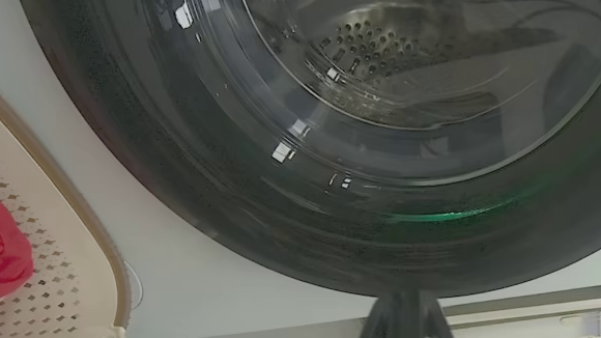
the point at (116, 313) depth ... 48.6 cm
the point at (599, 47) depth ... 33.0 cm
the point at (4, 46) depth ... 43.1 cm
